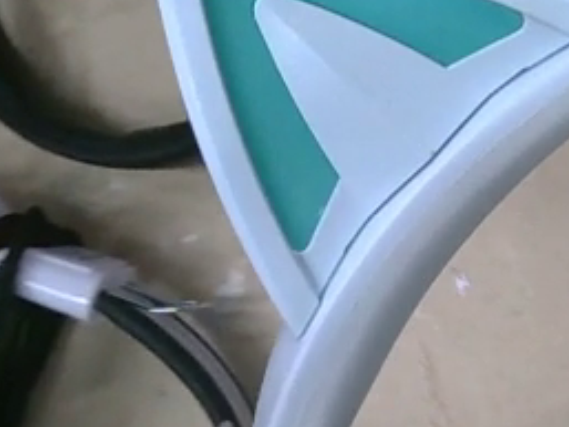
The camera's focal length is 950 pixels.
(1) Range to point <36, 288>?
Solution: 305 millimeters
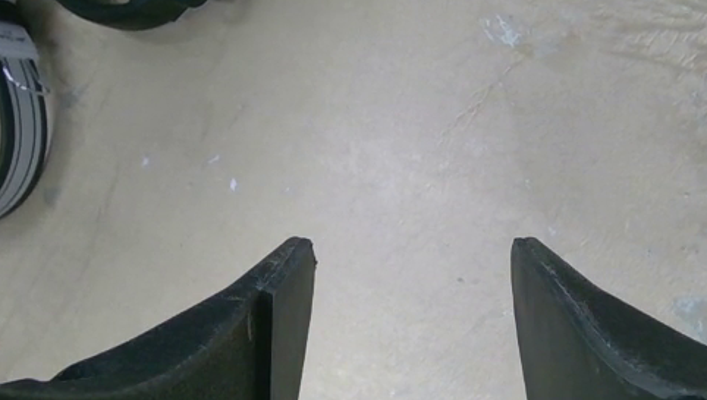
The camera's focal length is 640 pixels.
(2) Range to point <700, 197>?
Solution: 278 millimeters
